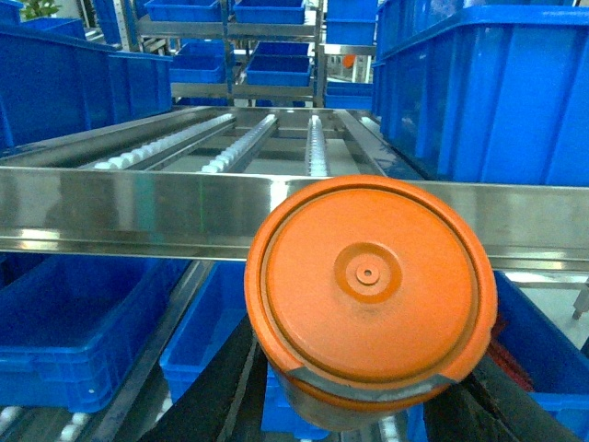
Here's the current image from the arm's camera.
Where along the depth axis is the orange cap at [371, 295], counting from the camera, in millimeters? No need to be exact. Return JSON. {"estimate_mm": 65}
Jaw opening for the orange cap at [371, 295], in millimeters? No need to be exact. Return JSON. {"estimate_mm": 44}
